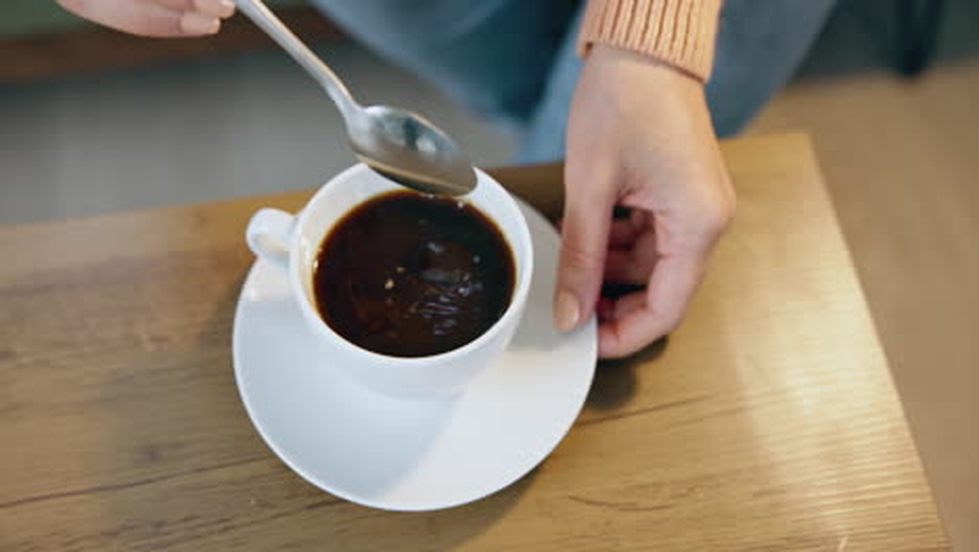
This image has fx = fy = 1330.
The distance from the camera to the spoon bowl seen at <411, 151> is 52.1cm.
Looking through the camera, the white coffee cup seen at <362, 362> is about 47.6cm away.
The distance from the camera to the white saucer seen at <398, 429> is 50.7cm.
From where the picture was taken, the cup rim seen at <423, 358> is about 47.4cm away.
Relative to the camera, the surface at <187, 339> sits at a depth of 54.7cm.
The white coffee cup seen at <362, 362> and the cup rim seen at <423, 358> are 2.2cm apart.
The depth of the surface at <335, 304> is 50.2cm.
